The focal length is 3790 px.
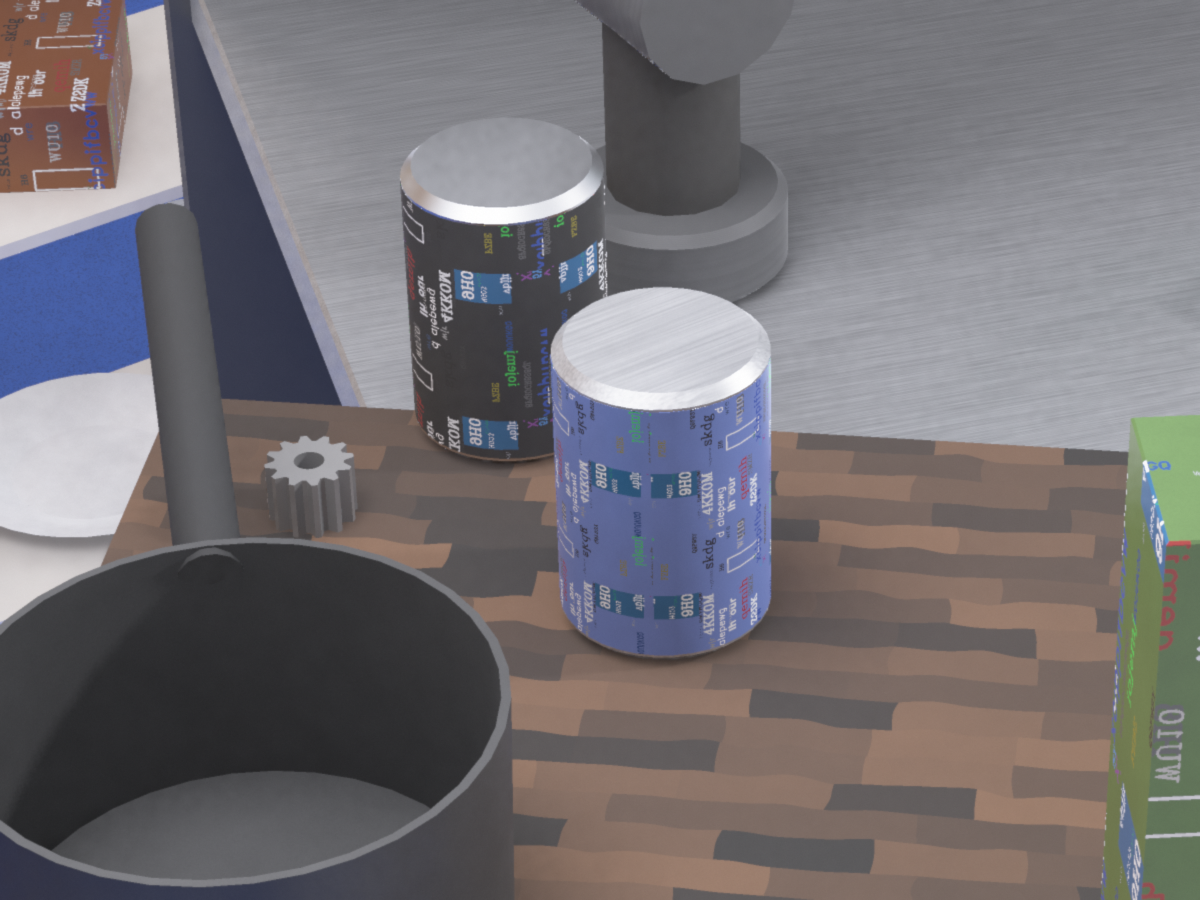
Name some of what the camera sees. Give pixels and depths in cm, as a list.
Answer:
- can [663,471]: 125.8 cm

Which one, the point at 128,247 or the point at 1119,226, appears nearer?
the point at 1119,226

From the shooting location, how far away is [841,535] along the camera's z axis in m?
1.365

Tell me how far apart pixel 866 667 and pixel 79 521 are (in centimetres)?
122.7

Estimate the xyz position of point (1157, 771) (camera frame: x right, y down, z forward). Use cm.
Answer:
(15.4, 8.9, 105.0)

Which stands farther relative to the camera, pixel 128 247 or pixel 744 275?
pixel 128 247

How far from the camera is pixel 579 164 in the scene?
53.98 inches

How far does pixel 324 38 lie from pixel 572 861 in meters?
0.581

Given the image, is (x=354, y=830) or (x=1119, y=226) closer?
(x=354, y=830)

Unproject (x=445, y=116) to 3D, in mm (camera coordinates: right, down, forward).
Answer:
(-66, -143, 1631)

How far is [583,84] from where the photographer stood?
1.651 metres

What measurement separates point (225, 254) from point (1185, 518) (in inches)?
35.43

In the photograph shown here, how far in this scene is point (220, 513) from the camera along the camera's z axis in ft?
4.001

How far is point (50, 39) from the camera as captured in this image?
2.331 m

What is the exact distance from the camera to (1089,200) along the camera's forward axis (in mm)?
1558

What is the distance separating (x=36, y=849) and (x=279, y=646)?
0.163 m

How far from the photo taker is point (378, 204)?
157.0cm

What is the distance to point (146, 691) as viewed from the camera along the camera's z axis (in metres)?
1.227
